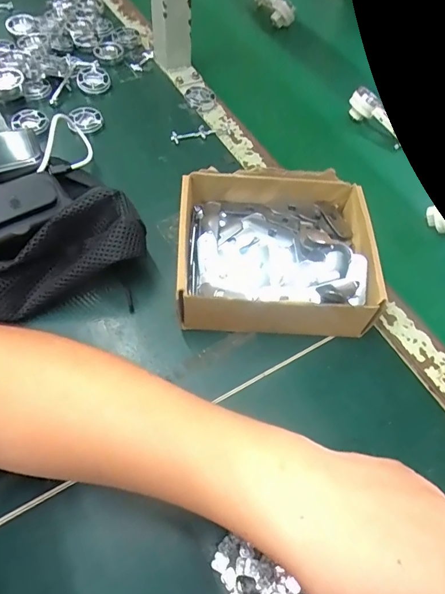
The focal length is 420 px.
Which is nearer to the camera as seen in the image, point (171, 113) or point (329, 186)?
point (329, 186)

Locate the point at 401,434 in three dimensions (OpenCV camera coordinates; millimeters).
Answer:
(142, 109, 333)

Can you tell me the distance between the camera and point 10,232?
346 millimetres

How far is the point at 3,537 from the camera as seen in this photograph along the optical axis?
284 mm

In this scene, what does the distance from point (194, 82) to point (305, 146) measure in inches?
8.20

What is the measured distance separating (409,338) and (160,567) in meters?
0.270

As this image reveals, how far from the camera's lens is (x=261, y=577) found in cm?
27.6

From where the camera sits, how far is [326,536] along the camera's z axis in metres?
0.190

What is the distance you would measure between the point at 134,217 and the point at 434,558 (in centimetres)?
29.9

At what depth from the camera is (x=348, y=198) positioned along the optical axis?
40.9 centimetres

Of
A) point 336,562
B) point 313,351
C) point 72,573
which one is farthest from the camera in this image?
point 313,351

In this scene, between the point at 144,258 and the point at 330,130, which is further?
the point at 330,130

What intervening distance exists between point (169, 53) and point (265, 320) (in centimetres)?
42.4

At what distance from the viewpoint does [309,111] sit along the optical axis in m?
0.626

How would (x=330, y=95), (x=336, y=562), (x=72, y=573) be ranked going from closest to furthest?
1. (x=336, y=562)
2. (x=72, y=573)
3. (x=330, y=95)

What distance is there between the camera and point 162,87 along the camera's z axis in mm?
555

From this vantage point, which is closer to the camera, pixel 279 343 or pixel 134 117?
pixel 279 343

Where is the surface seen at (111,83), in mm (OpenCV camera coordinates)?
(-145, -278, 544)

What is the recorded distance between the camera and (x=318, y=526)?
19.1 centimetres

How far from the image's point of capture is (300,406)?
34.4 cm

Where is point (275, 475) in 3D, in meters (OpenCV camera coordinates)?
(0.025, 0.084, 0.199)

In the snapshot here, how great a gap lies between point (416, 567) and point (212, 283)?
24.1 cm

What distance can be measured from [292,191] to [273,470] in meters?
0.280
